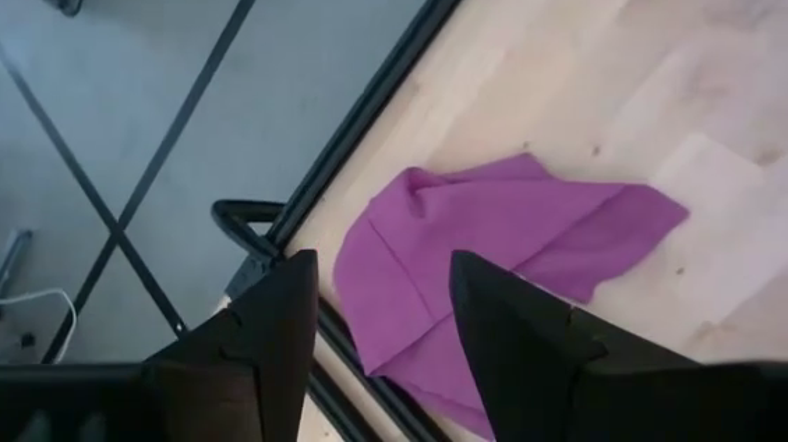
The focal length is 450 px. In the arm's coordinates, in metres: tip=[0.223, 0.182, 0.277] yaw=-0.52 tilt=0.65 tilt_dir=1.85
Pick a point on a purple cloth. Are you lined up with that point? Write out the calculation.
Purple cloth: at (566, 232)
Spot straight below the gripper: (527, 247)
Offset right in the image ≈ 0.027 m
Offset up in the image ≈ 0.011 m
Image right, in the arm's axes = (cos(yaw), sin(yaw)) = (cos(-0.52), sin(-0.52)) = (0.868, -0.497)
Image up, in the arm's axes = (-sin(yaw), cos(yaw)) = (0.497, 0.868)
Move = offset right · image right + offset up · image up = 0.027 · (0.868, -0.497) + 0.011 · (0.497, 0.868) = (0.029, -0.004) m
Target = tip + move = (0.223, 0.182) + (0.029, -0.004) = (0.252, 0.178) m
Length of the move = √(0.029² + (-0.004)²) = 0.029 m
Lined up (within 0.02 m)? 0.029 ≥ 0.02, so no
